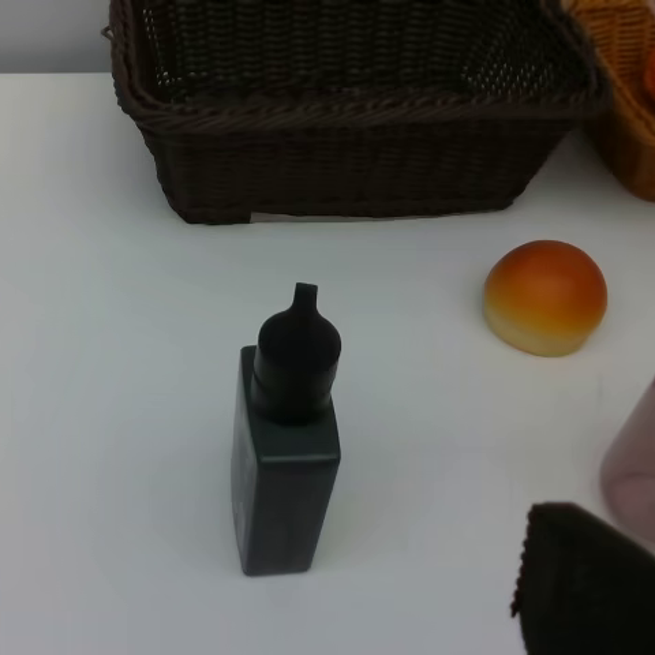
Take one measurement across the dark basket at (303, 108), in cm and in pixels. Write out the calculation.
True size ≈ 26.6 cm
Edges: (126, 111), (597, 111)
Size in pixels = 597 − 126 = 471 px
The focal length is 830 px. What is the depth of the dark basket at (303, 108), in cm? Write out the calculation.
Depth = focal length × true size / size in pixels = 830 × 26.6 / 471 = 46.9 cm
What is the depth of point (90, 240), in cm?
52.1
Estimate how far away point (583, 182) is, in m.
0.58
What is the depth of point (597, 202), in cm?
56.9
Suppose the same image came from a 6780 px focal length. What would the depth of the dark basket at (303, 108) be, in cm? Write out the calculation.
Depth = focal length × true size / size in pixels = 6780 × 26.6 / 471 = 382.9 cm
